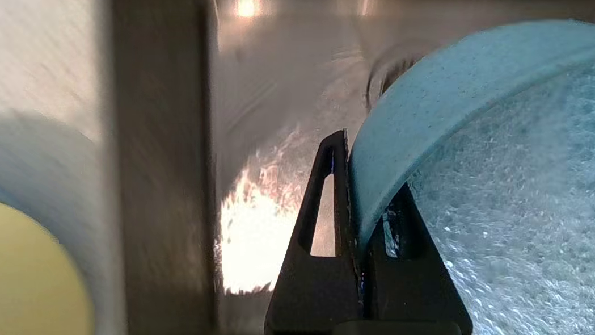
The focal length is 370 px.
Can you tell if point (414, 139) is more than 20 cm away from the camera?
No
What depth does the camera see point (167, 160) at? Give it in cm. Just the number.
28.1
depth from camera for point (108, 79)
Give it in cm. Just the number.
20.2
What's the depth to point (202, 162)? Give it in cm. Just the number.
37.7
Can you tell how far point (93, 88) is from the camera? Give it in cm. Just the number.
20.0
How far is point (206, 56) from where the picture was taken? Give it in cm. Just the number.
39.3
